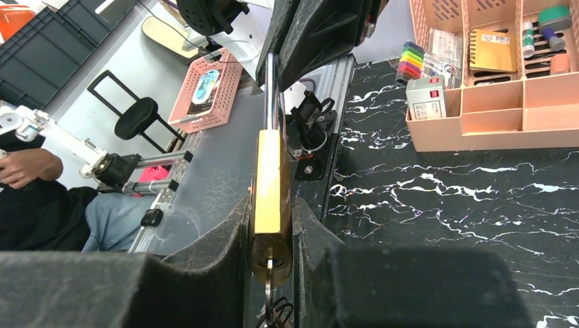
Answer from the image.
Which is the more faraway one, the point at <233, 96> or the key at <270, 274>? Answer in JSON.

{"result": "point at <233, 96>"}

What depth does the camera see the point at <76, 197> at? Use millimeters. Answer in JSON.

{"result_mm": 1027}

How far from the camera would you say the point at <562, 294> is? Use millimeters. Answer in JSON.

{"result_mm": 354}

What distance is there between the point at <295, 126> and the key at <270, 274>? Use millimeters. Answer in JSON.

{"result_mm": 523}

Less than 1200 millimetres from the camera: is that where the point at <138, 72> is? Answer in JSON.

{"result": false}

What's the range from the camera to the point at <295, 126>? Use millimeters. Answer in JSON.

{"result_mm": 610}

